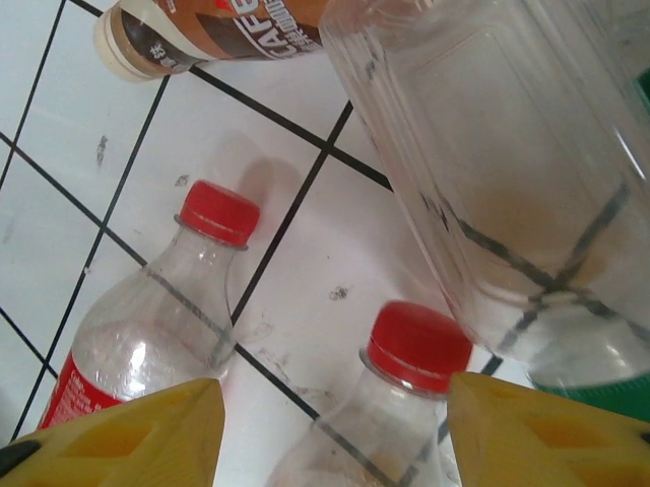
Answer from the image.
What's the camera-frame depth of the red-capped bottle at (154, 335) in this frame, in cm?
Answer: 15.7 cm
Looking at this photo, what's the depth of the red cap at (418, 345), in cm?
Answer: 11.1 cm
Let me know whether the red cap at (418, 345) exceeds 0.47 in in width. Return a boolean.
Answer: true
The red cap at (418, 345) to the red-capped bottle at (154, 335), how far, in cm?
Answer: 10.4 cm
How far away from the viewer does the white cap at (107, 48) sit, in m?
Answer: 0.178 m
